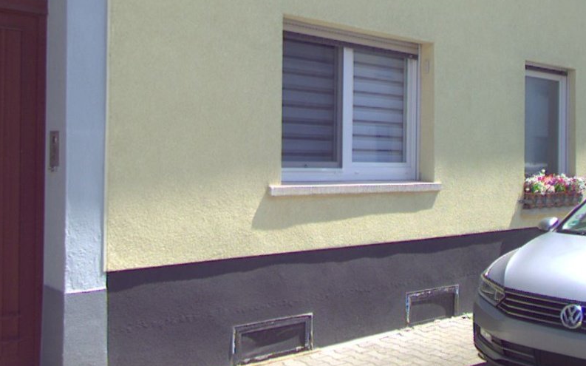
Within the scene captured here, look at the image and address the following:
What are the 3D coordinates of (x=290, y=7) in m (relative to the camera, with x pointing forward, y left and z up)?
(5.60, 0.02, 1.30)

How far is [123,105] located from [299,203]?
5.67 ft

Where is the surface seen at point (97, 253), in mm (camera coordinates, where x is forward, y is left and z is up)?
(4480, 1212, -417)

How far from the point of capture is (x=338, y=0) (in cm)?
596

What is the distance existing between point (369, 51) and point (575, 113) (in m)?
3.60

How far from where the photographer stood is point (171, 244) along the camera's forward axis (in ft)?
16.1

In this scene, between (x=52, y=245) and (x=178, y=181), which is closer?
(x=52, y=245)

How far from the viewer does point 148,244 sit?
477 cm

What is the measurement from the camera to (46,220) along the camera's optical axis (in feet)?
14.9

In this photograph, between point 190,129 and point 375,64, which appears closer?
point 190,129

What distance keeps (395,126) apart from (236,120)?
7.90ft

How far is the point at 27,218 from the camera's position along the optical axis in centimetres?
449

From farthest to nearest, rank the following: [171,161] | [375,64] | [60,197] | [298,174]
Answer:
[375,64] → [298,174] → [171,161] → [60,197]

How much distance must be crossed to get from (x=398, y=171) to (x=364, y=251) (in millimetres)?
999

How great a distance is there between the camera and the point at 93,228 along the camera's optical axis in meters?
4.48

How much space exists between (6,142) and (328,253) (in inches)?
106

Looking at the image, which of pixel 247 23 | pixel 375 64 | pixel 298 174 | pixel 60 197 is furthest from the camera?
pixel 375 64

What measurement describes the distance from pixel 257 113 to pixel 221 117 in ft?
1.14

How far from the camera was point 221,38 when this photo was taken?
513cm

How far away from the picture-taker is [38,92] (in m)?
4.49

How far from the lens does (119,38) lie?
4.56 metres

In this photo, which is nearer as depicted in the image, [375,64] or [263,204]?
[263,204]

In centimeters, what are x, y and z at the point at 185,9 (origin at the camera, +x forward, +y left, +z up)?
(490, 74, 113)
